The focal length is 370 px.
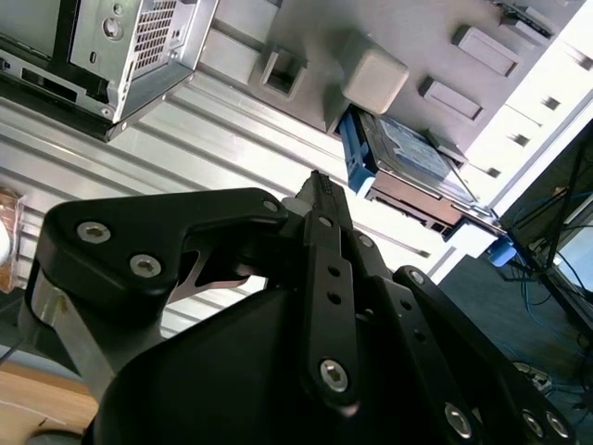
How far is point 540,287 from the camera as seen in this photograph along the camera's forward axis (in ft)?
4.841

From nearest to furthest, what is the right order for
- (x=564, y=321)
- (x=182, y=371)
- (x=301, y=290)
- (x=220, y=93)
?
(x=182, y=371), (x=301, y=290), (x=220, y=93), (x=564, y=321)

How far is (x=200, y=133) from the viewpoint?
367 millimetres

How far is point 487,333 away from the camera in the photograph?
163.0 cm

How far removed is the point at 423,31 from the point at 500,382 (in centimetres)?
30.0

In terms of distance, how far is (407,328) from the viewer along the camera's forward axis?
0.276ft

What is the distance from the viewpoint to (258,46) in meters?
0.322

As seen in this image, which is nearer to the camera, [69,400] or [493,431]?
[493,431]

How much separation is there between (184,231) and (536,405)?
0.296 feet

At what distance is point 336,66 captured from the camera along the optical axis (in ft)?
1.061

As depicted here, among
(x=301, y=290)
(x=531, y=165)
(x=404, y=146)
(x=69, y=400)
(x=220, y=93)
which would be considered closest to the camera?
(x=301, y=290)

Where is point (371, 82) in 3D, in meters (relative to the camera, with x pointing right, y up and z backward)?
(0.041, 0.074, -0.198)

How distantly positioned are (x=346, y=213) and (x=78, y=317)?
0.314 ft

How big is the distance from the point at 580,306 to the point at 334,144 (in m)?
1.033

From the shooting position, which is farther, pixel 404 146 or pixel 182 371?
pixel 404 146

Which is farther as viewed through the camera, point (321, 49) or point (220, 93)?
point (220, 93)

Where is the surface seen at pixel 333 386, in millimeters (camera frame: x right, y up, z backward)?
(7, -29, -63)

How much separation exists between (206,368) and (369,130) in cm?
23.8

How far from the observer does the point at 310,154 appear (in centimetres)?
37.5

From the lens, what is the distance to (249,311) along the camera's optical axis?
0.258 feet

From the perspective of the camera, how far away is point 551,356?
1.694 metres

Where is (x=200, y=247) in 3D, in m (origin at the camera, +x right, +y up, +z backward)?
(-0.025, -0.007, -0.096)
